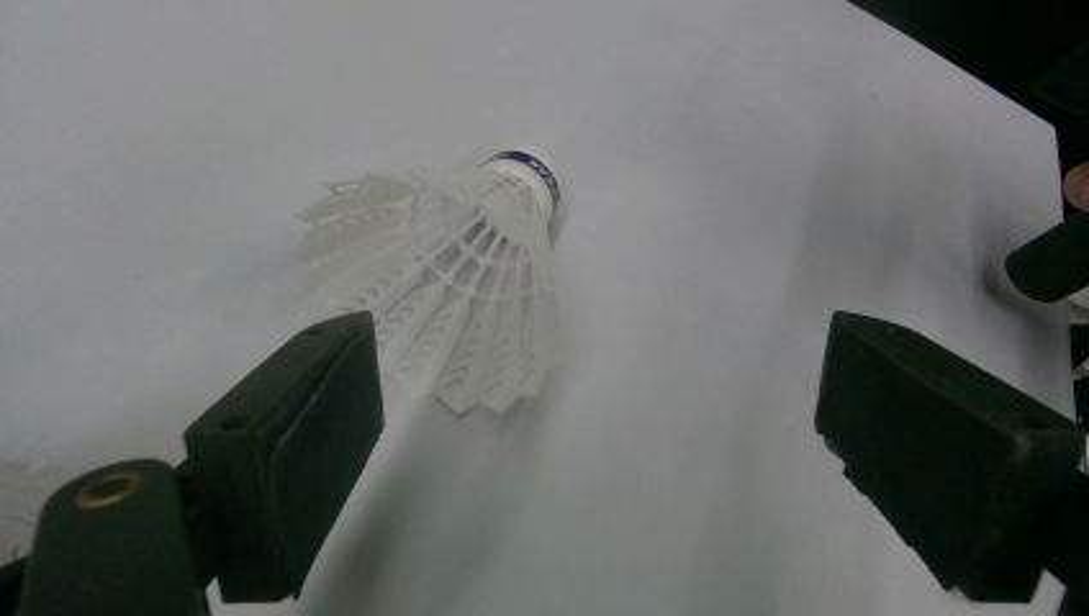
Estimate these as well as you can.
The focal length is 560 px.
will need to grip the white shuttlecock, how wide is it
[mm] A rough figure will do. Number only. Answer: 68
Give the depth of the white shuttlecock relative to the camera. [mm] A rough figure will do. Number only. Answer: 168
